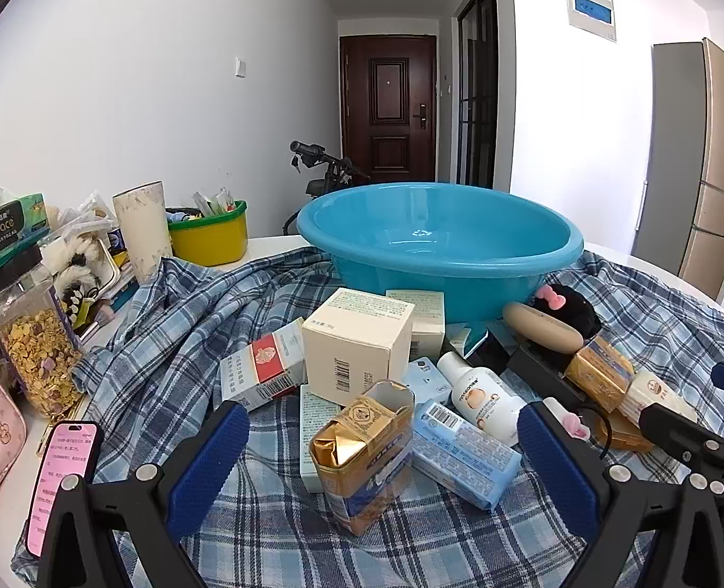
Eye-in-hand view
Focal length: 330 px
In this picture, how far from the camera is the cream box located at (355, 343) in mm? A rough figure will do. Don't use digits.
One hundred eighty-five millimetres.

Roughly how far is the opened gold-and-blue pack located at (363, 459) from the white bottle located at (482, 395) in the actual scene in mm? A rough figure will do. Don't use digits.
One hundred fifteen millimetres.

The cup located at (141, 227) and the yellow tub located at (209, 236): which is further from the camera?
The yellow tub.

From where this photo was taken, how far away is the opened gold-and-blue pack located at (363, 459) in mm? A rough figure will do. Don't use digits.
One hundred twenty-two millimetres.

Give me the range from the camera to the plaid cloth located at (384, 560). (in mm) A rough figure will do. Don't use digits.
One hundred thirty-six millimetres.

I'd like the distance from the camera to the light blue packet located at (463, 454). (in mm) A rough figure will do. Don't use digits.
One hundred seventy-five millimetres.

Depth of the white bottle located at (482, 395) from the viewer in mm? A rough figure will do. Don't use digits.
Two hundred three millimetres.

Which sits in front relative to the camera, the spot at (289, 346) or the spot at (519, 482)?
The spot at (519, 482).

